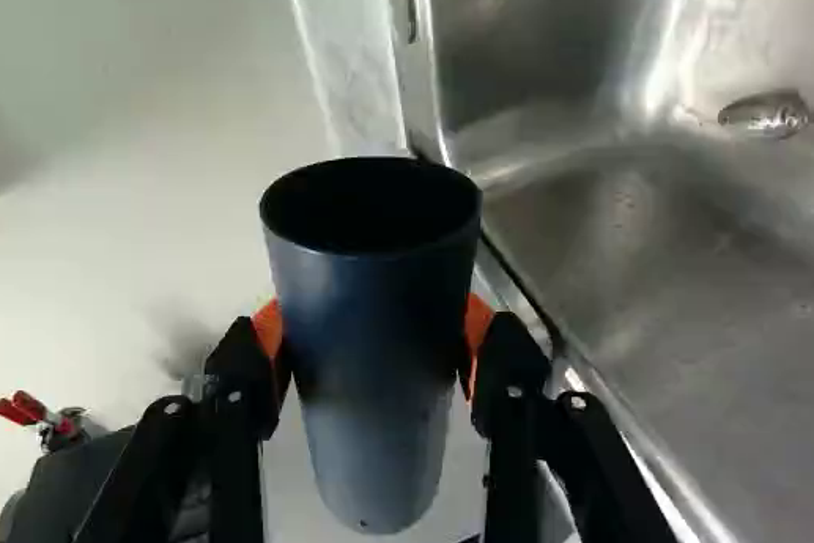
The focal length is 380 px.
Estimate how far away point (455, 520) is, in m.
0.359
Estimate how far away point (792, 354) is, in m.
0.207
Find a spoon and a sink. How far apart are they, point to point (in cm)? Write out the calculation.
Spoon: at (767, 115), depth ≈ 26.3 cm
Sink: at (594, 358), depth ≈ 24.0 cm
Gap across the image ≈ 21.7 cm
Depth gap = 26.3 - 24.0 = 2.3 cm
Total distance = sqrt(gap across the image^2 + depth gap^2) = sqrt(21.7^2 + 2.3^2) = 21.8 cm
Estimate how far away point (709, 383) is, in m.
0.212
